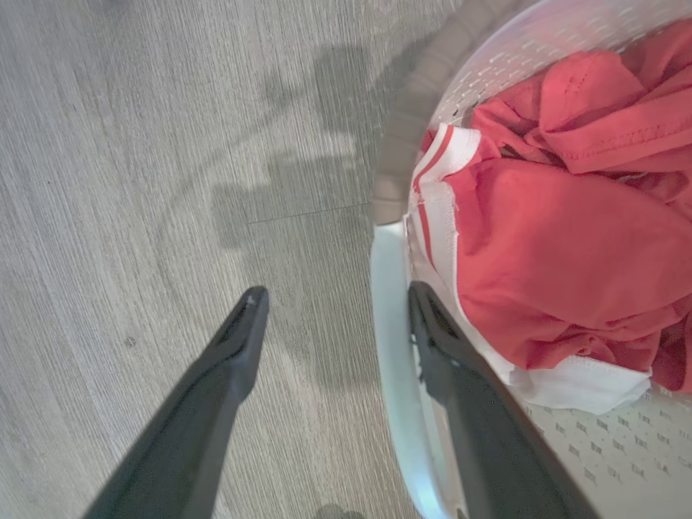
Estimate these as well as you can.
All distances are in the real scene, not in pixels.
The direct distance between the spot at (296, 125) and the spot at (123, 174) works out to 13.3 centimeters.
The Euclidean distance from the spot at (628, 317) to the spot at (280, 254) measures 22.2 centimeters.
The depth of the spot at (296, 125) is 23.6 centimeters.
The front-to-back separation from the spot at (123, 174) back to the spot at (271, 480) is 7.3 centimeters.
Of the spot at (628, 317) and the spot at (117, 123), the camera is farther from the spot at (117, 123).
